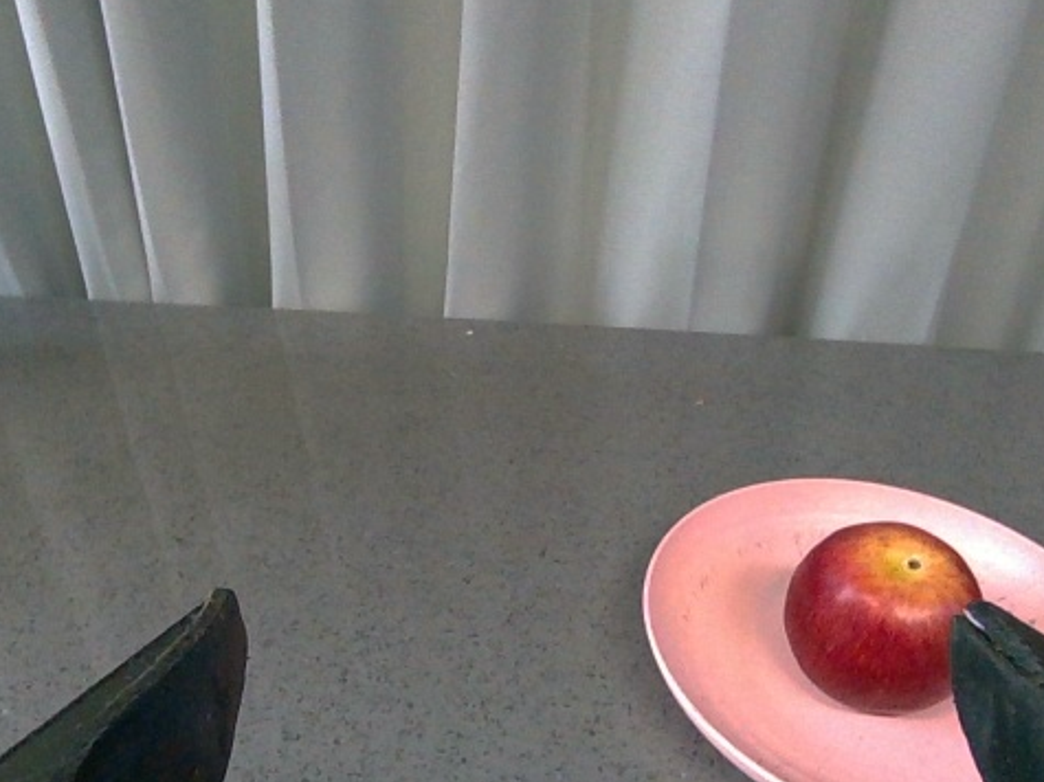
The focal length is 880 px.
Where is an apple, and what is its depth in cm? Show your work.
Position in the image: (878, 589)
Edges: (846, 703), (907, 524)
Span in the image = √((907 - 846)² + (703 - 524)²) = 189 px
Real span ≈ 8.1 cm
Depth = focal length · real span / span in the image = 880 · 8.1 / 189 = 37.7 cm
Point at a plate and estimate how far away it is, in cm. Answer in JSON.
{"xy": [853, 776], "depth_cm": 35.7}
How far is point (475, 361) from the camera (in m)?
0.689
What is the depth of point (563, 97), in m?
0.660
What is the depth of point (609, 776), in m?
0.361
